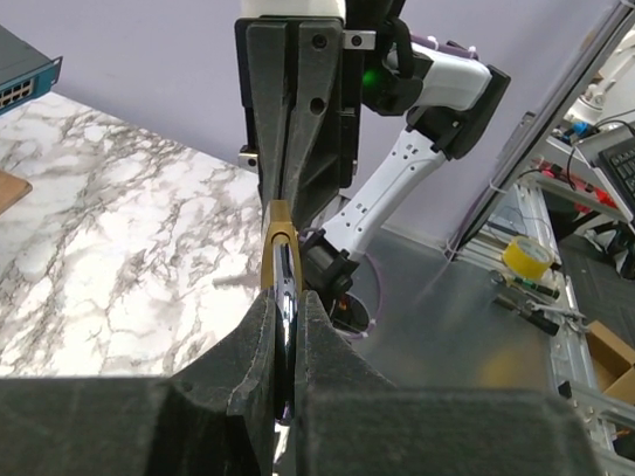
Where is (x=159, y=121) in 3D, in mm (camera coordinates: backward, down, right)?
(-966, -248, -335)

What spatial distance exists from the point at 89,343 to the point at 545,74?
79.4 cm

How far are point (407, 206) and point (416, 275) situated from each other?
149 mm

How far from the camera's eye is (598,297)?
8.034 feet

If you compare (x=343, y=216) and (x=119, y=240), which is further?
(x=119, y=240)

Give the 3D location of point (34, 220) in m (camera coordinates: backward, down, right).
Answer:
(-0.708, -0.028, -0.445)

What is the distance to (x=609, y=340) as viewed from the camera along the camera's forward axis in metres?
1.276

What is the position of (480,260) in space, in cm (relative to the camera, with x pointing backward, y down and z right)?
(-98.6, 4.8, 34.9)

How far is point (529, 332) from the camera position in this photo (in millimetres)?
877

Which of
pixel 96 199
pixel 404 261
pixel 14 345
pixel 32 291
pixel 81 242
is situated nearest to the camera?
pixel 14 345

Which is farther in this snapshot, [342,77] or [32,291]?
[32,291]

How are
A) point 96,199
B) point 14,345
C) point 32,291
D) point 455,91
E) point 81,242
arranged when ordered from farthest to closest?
point 96,199 > point 81,242 > point 32,291 > point 14,345 > point 455,91

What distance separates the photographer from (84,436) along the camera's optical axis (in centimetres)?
3.1

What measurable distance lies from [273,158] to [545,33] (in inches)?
25.38

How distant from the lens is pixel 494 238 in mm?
1061

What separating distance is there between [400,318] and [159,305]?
40.3 cm

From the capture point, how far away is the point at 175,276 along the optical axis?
0.721m

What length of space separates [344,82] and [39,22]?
2.916 ft

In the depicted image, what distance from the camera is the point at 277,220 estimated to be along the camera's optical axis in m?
0.183

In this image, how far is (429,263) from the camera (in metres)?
0.931

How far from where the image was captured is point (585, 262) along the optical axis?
8.724 feet

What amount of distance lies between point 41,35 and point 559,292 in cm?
118.7

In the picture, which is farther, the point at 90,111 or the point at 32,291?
the point at 90,111
